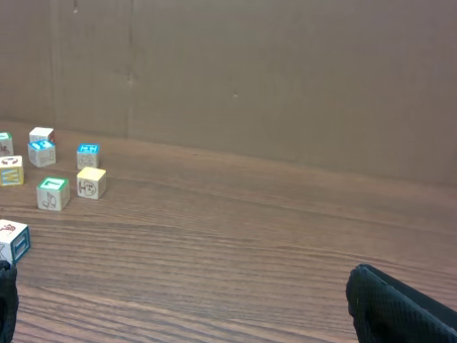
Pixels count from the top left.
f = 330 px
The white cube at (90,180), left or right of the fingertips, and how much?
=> left: 13.7 centimeters
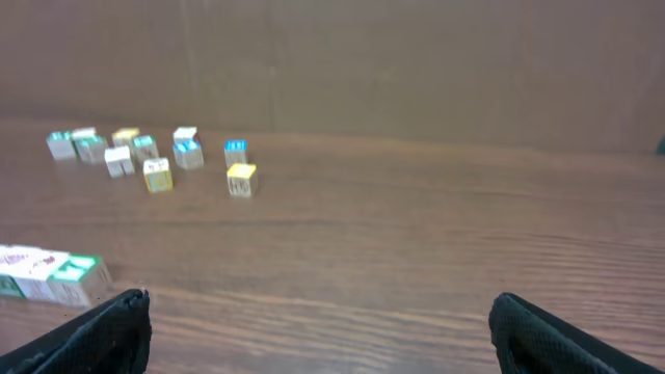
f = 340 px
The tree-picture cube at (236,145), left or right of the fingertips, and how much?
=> left: 13.8 centimeters
